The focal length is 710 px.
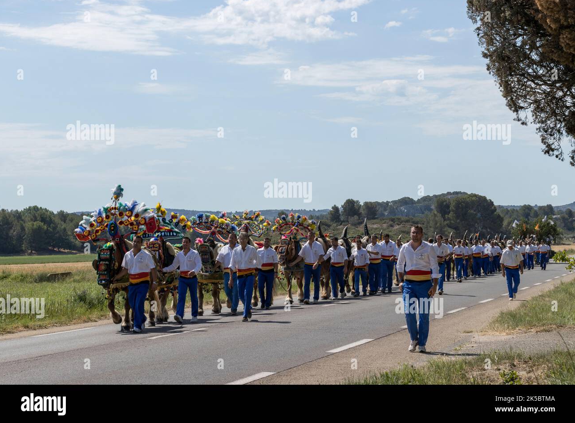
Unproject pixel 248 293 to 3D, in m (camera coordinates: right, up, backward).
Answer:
(-0.91, -1.89, -16.38)

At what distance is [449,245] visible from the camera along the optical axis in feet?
113

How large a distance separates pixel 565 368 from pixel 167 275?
1083 cm

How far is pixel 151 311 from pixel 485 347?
795 centimetres

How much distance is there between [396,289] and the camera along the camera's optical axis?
29341mm

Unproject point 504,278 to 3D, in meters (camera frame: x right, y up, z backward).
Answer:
(10.95, -3.38, -35.77)

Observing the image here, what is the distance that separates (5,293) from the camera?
23.5 metres

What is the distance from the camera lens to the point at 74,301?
21.4 metres

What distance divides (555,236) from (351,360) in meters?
58.5

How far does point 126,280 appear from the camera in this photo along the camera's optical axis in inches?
605

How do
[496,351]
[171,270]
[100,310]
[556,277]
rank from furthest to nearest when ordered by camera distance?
[556,277], [100,310], [171,270], [496,351]

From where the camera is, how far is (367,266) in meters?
25.6

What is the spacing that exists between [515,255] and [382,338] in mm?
9377

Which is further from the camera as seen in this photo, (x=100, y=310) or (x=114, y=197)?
(x=100, y=310)

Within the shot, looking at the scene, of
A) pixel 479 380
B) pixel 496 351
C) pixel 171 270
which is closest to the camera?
pixel 479 380

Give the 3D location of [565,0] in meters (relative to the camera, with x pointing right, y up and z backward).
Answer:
(5.38, 4.08, -13.73)

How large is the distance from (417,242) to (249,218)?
13.0m

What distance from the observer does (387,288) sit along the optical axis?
28.6m

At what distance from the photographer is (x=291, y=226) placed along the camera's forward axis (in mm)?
24094

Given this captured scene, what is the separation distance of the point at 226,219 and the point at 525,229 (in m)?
48.8

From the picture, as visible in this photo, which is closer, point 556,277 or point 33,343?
point 33,343

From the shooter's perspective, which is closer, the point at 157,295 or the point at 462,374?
the point at 462,374
